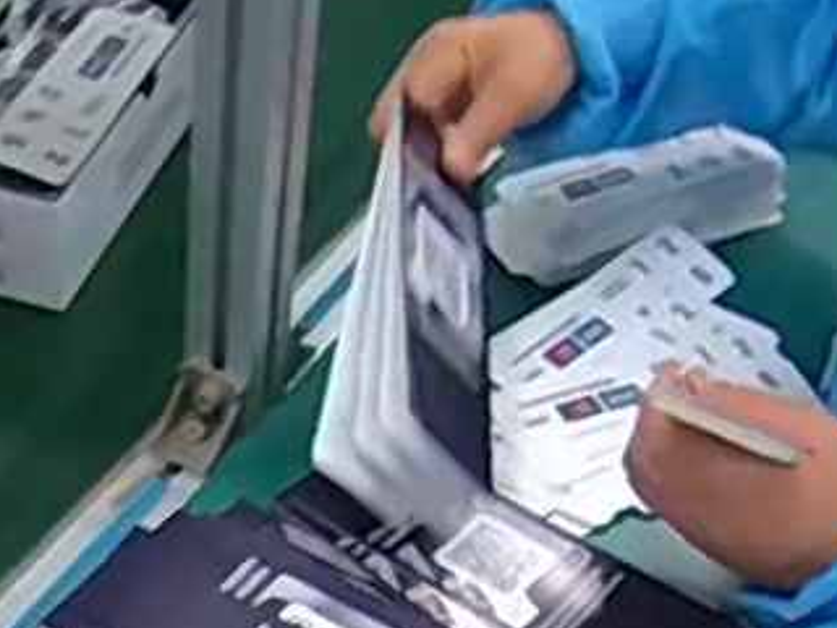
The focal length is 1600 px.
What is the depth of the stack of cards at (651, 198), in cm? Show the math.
Edges: (486, 240), (786, 174)
Physical size ~ 18.3 cm
Apparent size = sqrt((786 - 486)**2 + (240 - 174)**2) = 307 px
Distance = focal length * physical size / apparent size = 1600 * 18.3 / 307 = 95.4 cm
